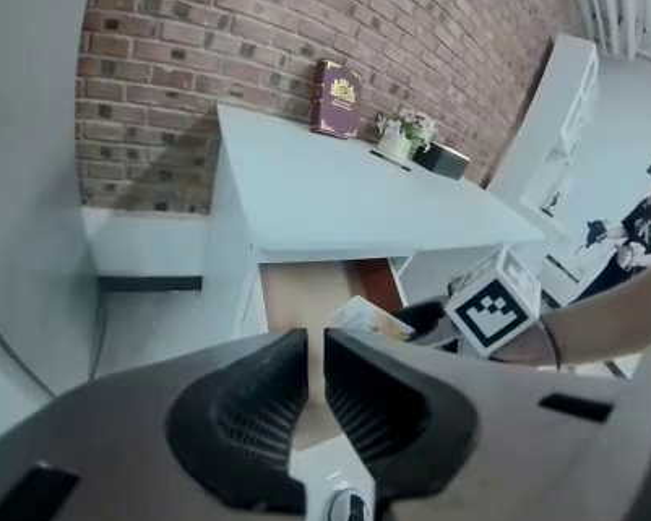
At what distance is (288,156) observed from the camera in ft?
1.356

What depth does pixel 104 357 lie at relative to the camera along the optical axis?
0.625 m

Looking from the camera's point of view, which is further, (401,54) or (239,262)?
(401,54)

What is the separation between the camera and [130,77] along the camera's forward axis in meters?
0.393

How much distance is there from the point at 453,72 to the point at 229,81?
948 millimetres

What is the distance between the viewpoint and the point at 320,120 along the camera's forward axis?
1.996 ft

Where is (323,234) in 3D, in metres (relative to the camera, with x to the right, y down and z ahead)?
(-0.002, -0.028, 0.267)

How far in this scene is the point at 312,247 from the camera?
25.3cm

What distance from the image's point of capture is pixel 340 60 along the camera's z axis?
0.604 meters

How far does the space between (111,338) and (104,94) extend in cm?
77.0

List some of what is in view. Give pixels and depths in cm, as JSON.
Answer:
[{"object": "book", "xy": [336, 99], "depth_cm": 61.5}, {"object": "small plant", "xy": [408, 130], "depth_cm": 73.2}, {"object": "drawer", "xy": [306, 291], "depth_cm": 50.2}]

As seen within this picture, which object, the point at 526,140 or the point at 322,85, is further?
the point at 526,140

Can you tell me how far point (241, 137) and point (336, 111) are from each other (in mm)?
364

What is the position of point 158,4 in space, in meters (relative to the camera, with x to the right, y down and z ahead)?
(-0.402, -0.587, 0.296)

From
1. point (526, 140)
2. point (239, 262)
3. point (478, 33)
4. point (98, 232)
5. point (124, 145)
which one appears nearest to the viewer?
point (239, 262)

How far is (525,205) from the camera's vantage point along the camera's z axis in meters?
1.290

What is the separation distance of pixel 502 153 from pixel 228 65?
5.943 ft

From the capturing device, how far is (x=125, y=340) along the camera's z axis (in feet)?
2.286
